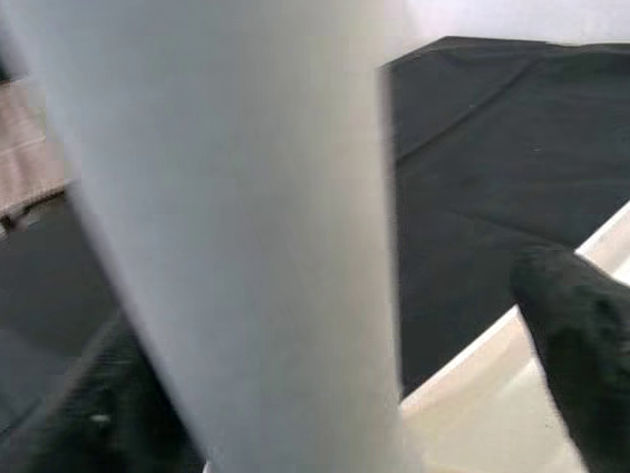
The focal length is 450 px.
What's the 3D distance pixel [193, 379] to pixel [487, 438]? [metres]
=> ~0.147 m.
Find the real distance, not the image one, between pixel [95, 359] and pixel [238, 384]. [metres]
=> ~0.021 m.
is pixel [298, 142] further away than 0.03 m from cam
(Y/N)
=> Y.
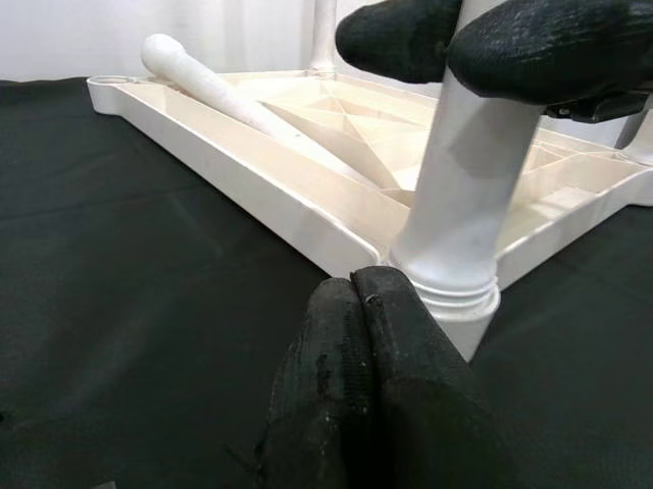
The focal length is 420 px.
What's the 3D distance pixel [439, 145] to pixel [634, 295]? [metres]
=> ~0.199 m.
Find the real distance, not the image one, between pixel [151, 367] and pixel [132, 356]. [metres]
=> ~0.013 m.
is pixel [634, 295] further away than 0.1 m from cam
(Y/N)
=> Y.
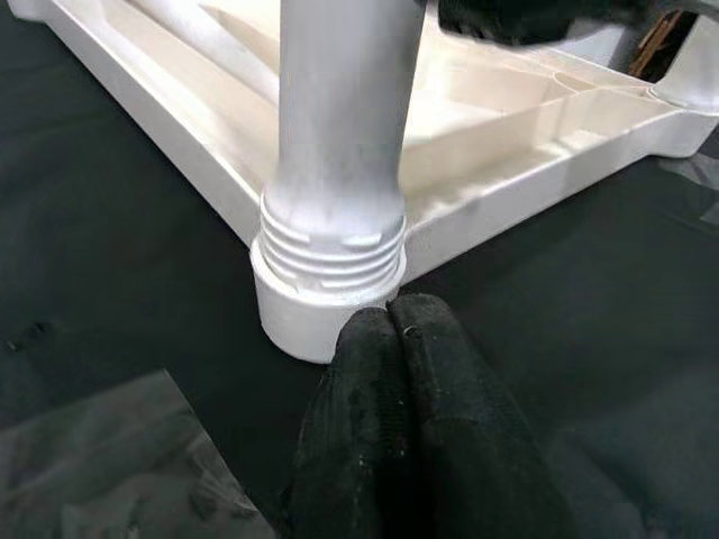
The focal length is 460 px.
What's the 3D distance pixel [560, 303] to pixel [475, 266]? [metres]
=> ~0.044 m.
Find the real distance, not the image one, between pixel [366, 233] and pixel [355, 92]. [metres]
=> ~0.042 m.
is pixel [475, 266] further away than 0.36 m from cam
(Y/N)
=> N.
